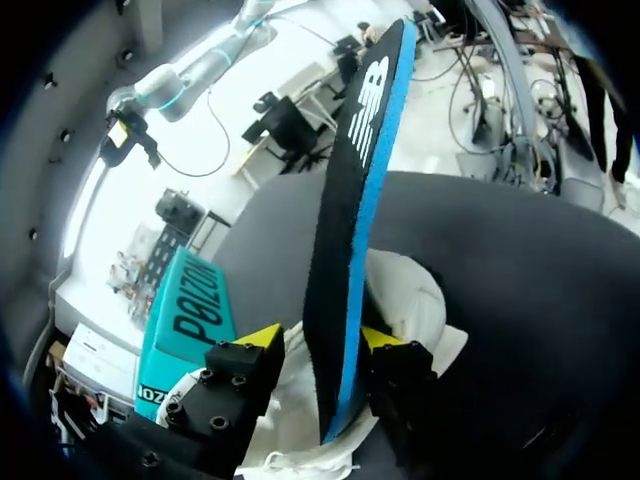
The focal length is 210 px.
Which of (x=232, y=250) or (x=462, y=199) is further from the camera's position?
(x=232, y=250)

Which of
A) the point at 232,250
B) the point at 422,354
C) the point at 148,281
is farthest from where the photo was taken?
the point at 148,281

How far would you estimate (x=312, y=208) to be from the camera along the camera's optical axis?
41.1 centimetres

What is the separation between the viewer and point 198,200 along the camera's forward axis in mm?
2484

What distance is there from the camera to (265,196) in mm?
681

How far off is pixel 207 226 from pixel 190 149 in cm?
112.6

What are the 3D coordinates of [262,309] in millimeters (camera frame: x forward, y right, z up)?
(348, -104, -111)

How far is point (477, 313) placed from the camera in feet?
0.440

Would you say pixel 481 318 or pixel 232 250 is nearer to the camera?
pixel 481 318

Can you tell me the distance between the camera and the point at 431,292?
4.53 inches

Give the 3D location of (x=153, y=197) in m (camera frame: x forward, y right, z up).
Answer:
(2.114, -2.261, 0.653)

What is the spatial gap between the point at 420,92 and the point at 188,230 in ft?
11.160

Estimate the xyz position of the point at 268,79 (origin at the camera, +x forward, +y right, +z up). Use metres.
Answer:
(2.431, -0.826, 2.571)

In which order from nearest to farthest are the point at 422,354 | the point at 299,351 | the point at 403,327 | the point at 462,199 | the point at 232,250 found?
the point at 422,354, the point at 403,327, the point at 299,351, the point at 462,199, the point at 232,250

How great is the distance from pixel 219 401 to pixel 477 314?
18.4 centimetres

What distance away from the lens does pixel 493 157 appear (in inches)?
24.12

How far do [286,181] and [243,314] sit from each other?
407 millimetres

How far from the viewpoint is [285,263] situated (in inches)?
14.70

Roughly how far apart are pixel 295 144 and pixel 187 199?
1.437 m

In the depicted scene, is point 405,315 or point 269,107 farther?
point 269,107

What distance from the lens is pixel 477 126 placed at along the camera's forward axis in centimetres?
67.4

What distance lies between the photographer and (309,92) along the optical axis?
236.7cm

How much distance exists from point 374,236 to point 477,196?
139 millimetres
